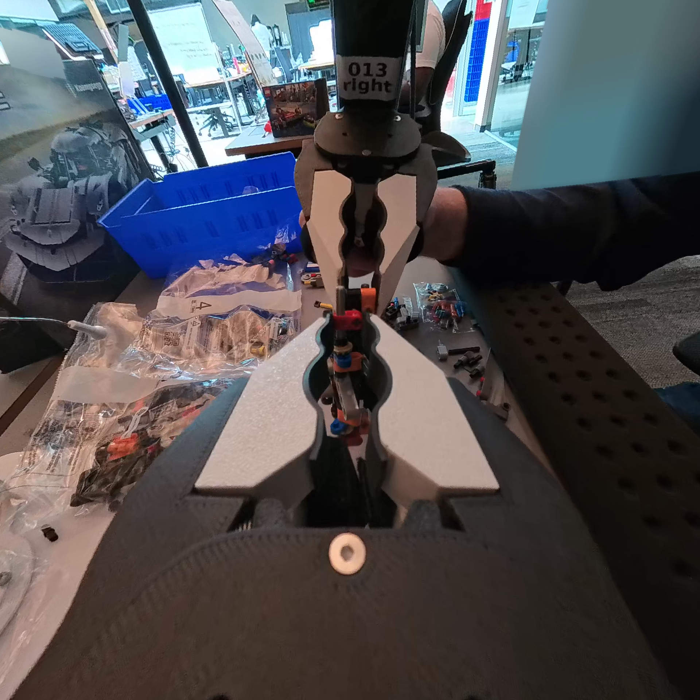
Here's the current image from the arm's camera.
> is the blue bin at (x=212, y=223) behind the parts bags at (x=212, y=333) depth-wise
Yes.
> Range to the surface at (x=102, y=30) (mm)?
Around 3636 millimetres.
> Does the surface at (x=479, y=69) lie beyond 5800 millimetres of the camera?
No.
